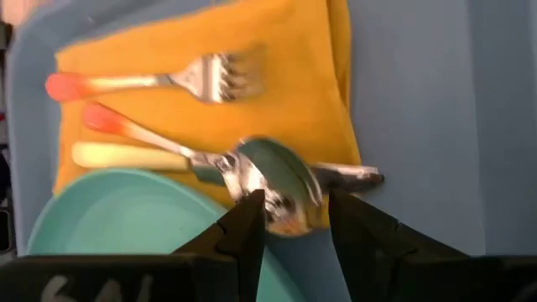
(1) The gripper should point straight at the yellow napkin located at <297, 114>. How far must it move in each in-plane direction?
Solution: Right by 0.1 in; up by 1.1 in.
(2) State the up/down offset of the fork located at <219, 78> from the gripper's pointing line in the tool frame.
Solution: Up by 1.6 in.
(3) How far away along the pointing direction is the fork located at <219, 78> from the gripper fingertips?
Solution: Approximately 2.2 in.
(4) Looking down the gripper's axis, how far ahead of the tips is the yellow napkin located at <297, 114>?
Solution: Approximately 1.2 in.
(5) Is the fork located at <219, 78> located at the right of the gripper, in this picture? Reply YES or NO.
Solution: NO.
